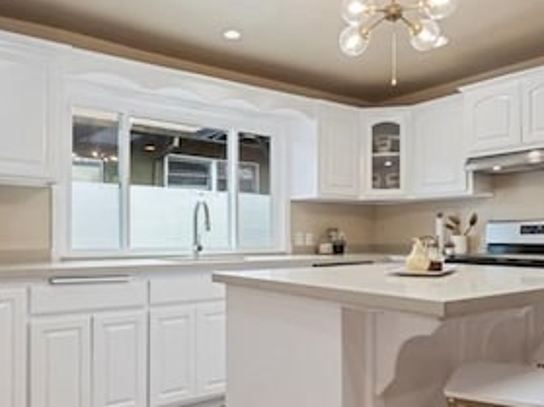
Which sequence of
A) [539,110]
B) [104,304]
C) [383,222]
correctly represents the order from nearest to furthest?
[104,304] → [539,110] → [383,222]

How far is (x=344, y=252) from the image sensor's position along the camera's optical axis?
460 centimetres

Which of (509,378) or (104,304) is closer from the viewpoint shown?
(509,378)

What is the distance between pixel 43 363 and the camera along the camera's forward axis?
8.05 feet

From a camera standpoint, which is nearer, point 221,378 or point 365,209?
point 221,378

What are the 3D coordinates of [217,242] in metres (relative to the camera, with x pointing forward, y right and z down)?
(4.00, -0.45, 0.32)

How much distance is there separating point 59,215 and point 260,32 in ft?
5.63

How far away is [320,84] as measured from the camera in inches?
179

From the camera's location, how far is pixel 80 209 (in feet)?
10.7

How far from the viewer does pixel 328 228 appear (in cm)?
466

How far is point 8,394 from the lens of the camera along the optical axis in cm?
234

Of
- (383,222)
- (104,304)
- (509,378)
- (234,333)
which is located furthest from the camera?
(383,222)

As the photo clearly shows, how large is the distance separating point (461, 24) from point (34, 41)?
250cm

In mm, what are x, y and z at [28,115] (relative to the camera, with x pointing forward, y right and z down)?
(2699, -1329, -470)

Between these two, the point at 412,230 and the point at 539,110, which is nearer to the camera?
the point at 539,110

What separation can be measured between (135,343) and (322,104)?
2.45 meters

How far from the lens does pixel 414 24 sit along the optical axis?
2173 mm

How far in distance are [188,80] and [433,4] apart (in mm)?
1798

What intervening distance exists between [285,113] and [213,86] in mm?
780

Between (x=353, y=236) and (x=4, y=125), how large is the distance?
3.22m

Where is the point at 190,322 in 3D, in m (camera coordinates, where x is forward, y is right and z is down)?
(2.98, -0.50, 0.72)

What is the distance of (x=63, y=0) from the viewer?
277 centimetres

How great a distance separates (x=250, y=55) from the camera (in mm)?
3737
